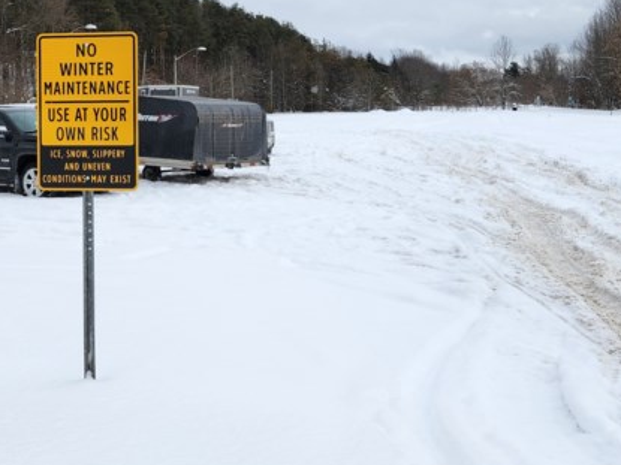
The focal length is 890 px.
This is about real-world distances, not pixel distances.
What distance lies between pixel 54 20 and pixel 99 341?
5752 centimetres

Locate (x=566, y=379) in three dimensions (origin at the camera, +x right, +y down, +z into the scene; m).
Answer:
(1.70, 0.96, 6.49)

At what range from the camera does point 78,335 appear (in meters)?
6.66

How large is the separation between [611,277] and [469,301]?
2.20 metres

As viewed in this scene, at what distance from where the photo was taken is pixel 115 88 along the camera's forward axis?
534 cm

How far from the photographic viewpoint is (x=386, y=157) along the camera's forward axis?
26123mm

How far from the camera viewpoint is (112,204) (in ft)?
50.9

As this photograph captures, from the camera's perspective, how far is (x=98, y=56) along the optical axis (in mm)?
5334

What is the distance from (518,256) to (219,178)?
393 inches

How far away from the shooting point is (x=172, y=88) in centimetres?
2995

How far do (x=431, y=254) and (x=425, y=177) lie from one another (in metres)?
10.1

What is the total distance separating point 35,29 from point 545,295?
55273 millimetres

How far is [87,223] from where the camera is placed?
552 centimetres

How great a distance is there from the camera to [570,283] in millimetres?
9951

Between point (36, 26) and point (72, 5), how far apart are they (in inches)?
719

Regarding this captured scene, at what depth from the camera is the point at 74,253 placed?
1046 cm

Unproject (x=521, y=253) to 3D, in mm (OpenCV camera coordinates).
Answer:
(2587, 223, 11700)

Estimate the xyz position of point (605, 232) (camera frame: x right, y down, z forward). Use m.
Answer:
(4.12, -0.05, 13.41)
